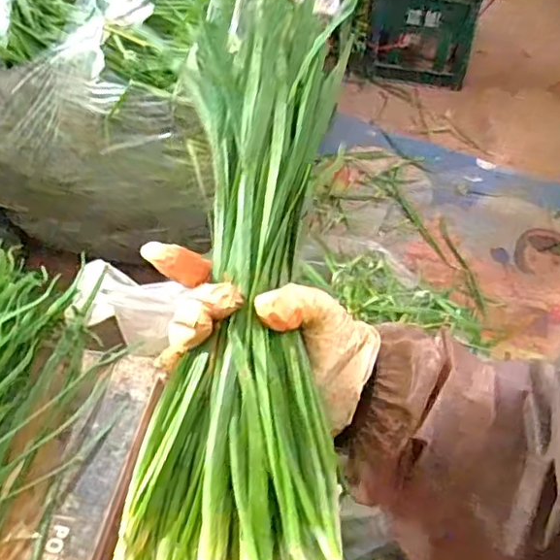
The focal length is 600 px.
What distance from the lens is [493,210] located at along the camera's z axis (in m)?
1.328

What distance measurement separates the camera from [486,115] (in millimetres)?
1609

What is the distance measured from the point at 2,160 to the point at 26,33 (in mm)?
189

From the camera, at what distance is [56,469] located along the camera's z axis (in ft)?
1.843

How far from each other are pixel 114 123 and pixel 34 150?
0.133 meters

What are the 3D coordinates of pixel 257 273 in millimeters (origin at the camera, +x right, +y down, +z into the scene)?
(-12, -4, 327)

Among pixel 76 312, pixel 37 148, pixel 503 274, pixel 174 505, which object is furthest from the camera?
pixel 503 274

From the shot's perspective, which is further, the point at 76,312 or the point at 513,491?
the point at 76,312

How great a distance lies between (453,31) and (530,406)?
1.532 meters

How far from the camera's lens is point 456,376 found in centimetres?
33.5

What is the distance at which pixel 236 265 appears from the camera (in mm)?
325

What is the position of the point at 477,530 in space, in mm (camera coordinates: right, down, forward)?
(113, 143, 346)

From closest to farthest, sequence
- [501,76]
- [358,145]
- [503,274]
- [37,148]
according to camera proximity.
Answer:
1. [37,148]
2. [503,274]
3. [358,145]
4. [501,76]

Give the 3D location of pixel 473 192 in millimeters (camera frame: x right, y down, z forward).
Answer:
(446, -202, 1359)

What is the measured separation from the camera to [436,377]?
333 millimetres

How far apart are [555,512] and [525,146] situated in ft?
4.756

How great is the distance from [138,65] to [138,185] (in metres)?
0.179

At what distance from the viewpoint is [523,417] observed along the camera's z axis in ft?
1.123

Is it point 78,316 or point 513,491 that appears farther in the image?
point 78,316

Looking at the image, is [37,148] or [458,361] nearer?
[458,361]

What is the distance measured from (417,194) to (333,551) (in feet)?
3.843

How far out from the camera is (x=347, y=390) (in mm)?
333

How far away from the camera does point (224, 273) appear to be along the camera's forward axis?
0.329 m
